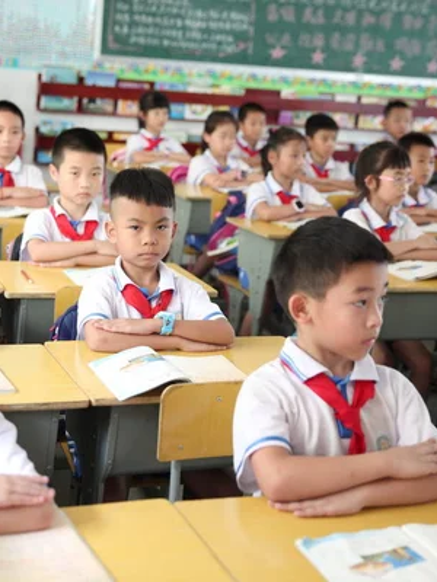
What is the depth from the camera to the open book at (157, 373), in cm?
233.6
